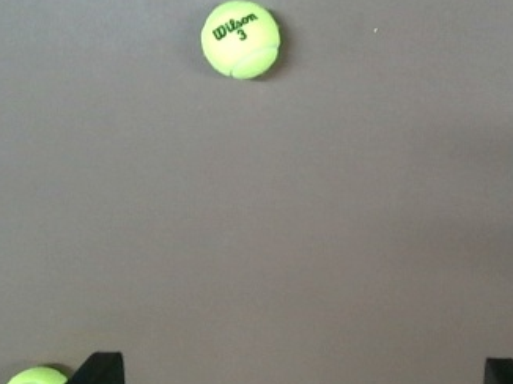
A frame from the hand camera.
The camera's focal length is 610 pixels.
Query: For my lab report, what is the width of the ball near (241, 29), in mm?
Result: 67 mm.
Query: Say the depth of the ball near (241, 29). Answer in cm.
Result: 52.5 cm.
